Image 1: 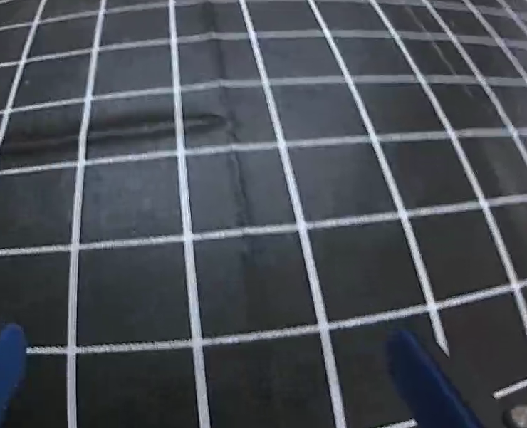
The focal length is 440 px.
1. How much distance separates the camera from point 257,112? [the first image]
244 millimeters
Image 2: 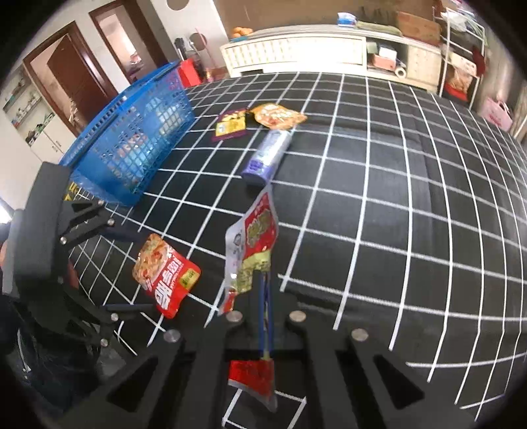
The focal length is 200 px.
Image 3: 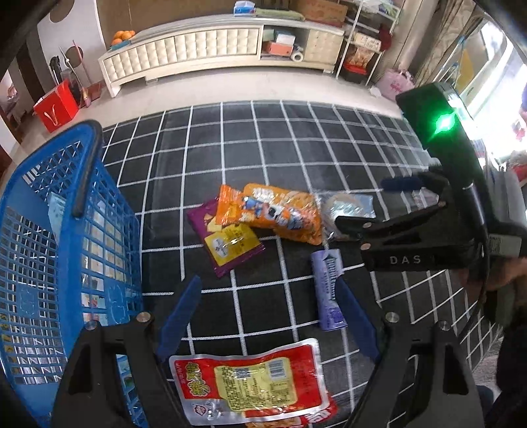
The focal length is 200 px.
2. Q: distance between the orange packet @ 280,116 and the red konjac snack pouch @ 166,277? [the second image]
280 millimeters
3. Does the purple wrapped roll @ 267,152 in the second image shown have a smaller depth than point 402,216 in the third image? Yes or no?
no
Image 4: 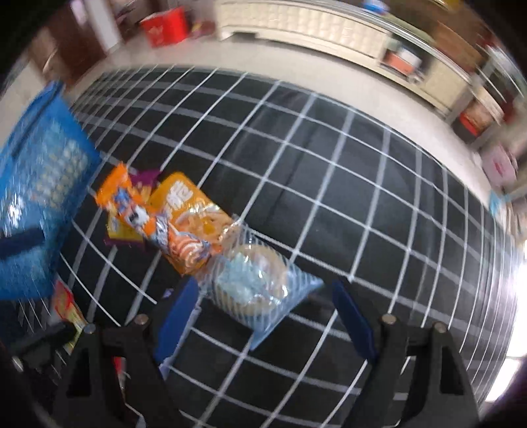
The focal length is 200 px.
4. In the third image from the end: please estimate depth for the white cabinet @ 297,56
1099 millimeters
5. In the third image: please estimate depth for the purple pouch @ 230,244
195 millimeters
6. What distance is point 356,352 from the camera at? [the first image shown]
180 millimeters
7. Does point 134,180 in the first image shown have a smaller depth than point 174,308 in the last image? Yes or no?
no
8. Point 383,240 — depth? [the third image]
115 millimeters
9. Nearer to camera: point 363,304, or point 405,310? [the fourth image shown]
point 363,304
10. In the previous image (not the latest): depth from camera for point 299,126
284 millimeters
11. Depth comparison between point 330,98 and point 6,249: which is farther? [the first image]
point 330,98
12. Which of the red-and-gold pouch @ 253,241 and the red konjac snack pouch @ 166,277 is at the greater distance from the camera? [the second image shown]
the red konjac snack pouch
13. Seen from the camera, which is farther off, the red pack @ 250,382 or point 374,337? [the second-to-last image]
the red pack @ 250,382
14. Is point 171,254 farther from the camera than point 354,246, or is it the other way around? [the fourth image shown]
point 354,246
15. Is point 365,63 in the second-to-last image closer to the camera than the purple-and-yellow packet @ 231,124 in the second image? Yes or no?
no
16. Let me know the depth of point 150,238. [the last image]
124 millimeters
